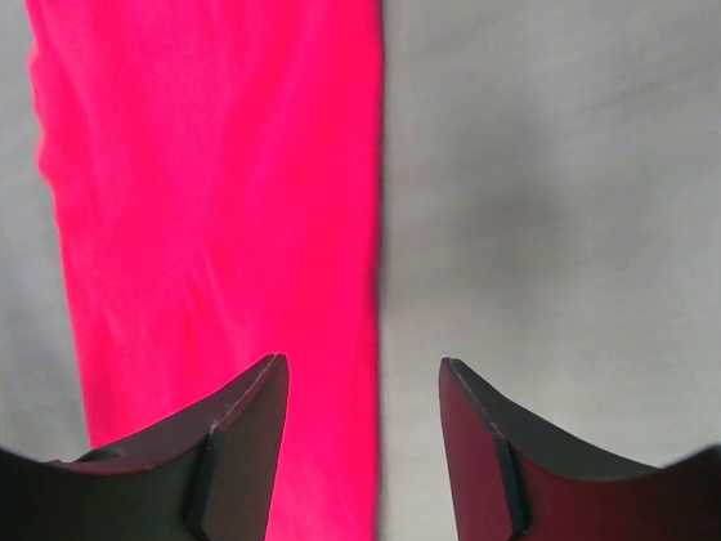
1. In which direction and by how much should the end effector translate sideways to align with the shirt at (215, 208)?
0.069 m to the left
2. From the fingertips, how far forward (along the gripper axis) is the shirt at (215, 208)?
about 0.103 m
